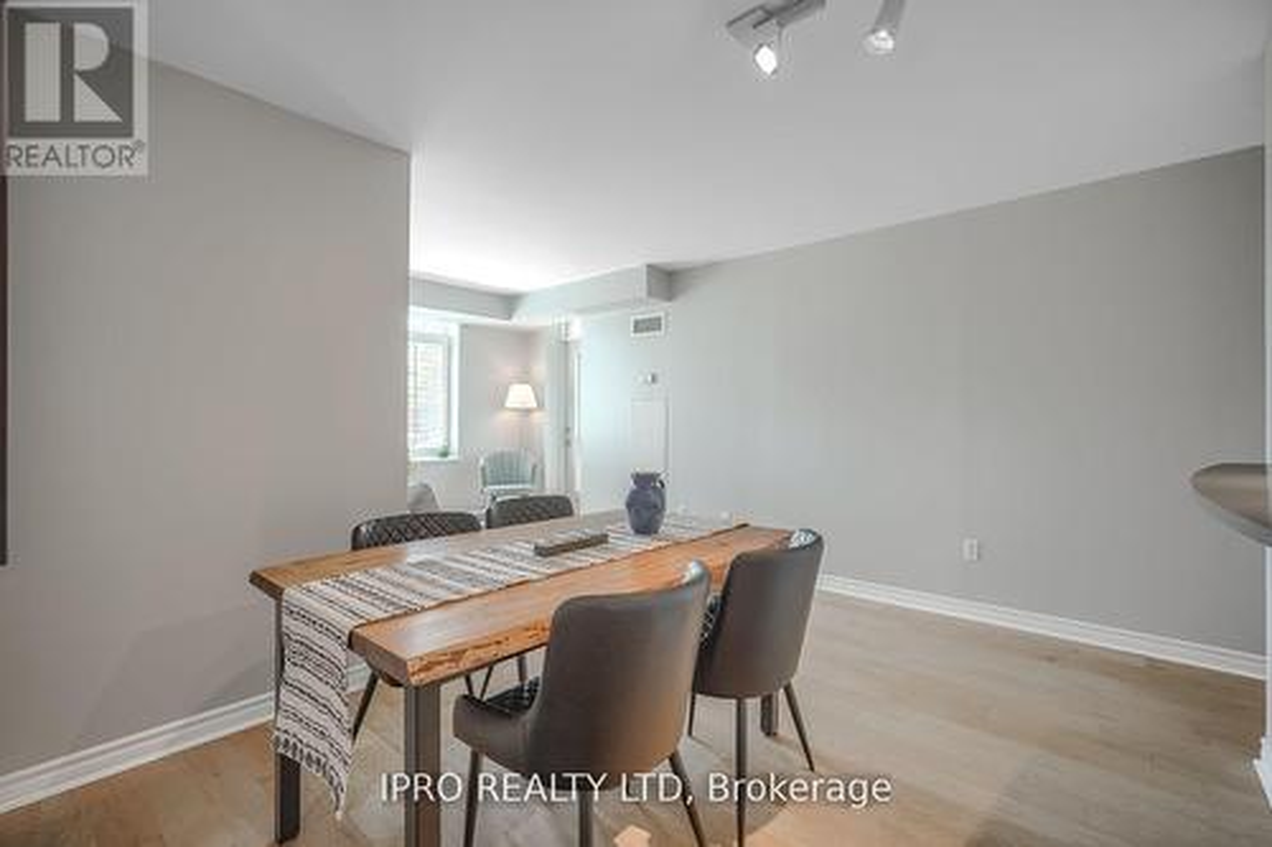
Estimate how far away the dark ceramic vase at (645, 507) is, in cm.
224.6
